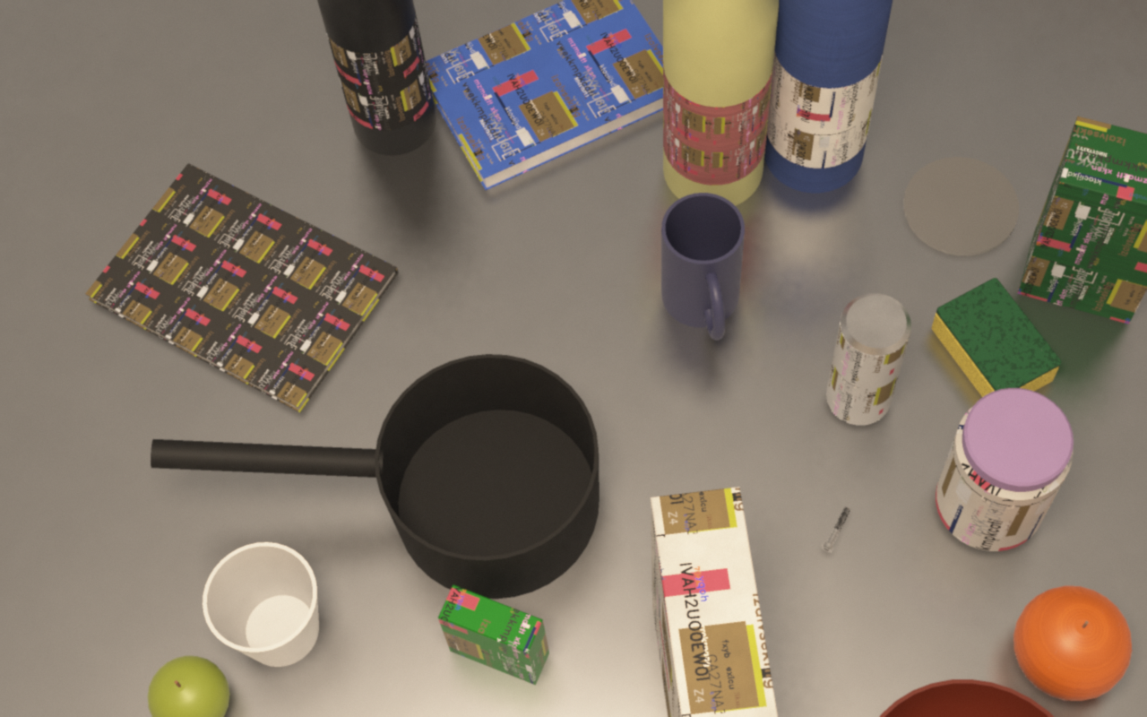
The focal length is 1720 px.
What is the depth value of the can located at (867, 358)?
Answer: 1.29 metres.
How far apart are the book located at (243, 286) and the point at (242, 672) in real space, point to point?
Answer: 0.34 metres.
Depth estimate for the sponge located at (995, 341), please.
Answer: 1.39 metres.
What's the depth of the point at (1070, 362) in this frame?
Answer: 1.42 metres.
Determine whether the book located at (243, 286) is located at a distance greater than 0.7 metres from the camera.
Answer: Yes.
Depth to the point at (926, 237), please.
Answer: 1.47 metres.
